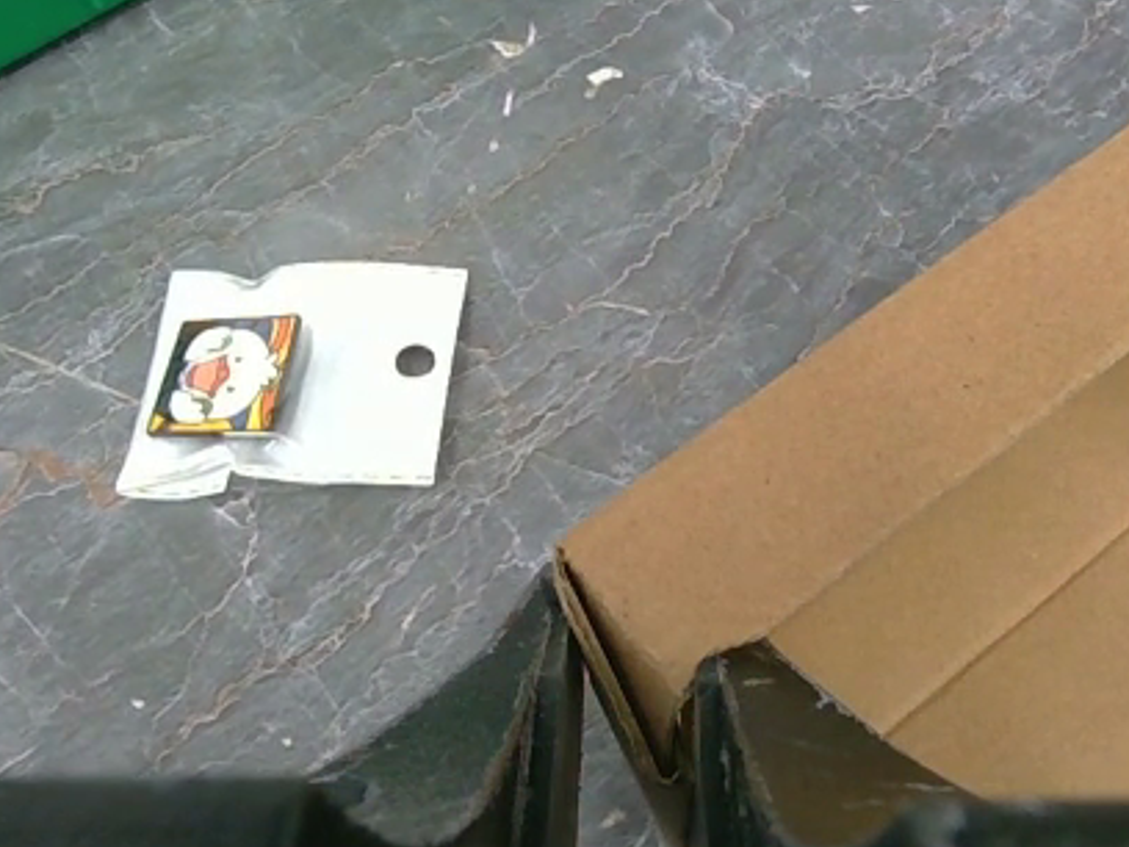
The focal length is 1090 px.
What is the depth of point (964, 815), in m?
0.03
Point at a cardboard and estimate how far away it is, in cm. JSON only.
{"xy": [1000, 518], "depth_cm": 19.7}
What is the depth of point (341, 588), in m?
0.20
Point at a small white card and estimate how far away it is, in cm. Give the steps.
Position in the image: (366, 383)
Endpoints: (148, 381), (449, 381)
Span in the image = 449 - 148 = 301 px
Actual span ≈ 6.2 cm
Depth = focal length * actual span / span in the image = 1090 * 6.2 / 301 = 22.5 cm
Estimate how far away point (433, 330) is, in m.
0.22
